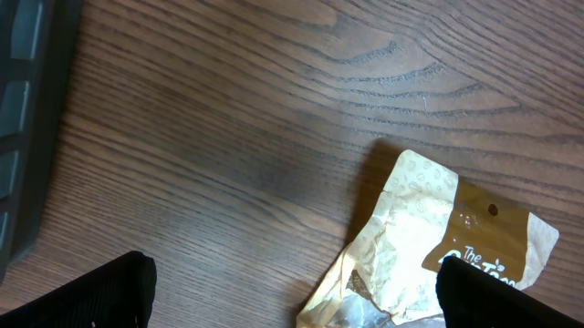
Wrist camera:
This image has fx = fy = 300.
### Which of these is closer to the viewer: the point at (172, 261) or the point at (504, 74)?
point at (504, 74)

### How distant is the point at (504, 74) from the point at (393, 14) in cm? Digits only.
8.1

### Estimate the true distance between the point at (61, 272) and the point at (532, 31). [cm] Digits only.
36.1

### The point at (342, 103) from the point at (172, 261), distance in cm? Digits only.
16.7

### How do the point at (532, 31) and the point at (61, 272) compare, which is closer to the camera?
point at (532, 31)

